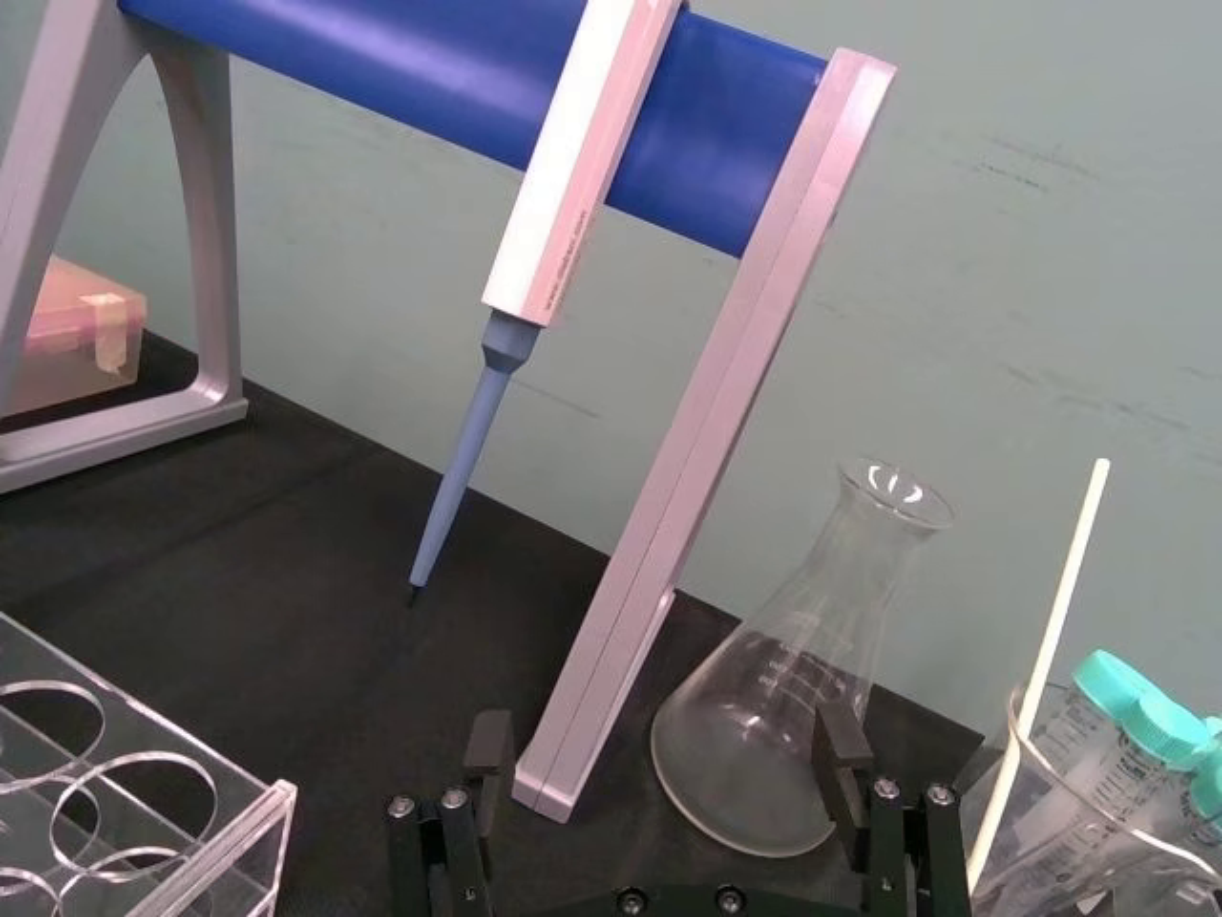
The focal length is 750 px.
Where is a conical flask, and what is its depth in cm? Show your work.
Position in the image: (736, 726)
Edges: (718, 839), (864, 460)
Span in the image = sqrt((864 - 718)**2 + (839 - 460)**2) = 406 px
Real span ~ 15.4 cm
Depth = focal length * real span / span in the image = 750 * 15.4 / 406 = 28.4 cm
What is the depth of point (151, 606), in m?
0.303
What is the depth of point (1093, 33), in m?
0.500
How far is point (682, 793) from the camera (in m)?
0.294
